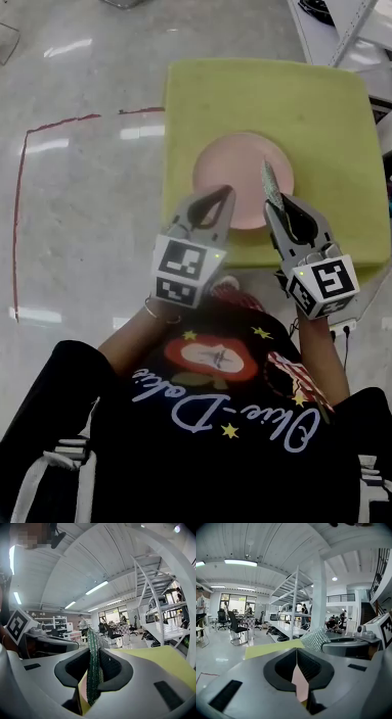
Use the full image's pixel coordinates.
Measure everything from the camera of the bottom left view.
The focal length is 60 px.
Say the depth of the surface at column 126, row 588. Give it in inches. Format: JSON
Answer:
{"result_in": 130.3}
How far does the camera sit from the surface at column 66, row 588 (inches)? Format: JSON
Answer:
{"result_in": 92.2}
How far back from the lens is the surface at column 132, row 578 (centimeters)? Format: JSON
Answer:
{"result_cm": 233.2}
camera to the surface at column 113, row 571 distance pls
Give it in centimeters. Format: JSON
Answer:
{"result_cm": 189.3}
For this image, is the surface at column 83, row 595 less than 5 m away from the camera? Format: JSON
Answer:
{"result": true}
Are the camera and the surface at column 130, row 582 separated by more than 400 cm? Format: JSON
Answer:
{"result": false}
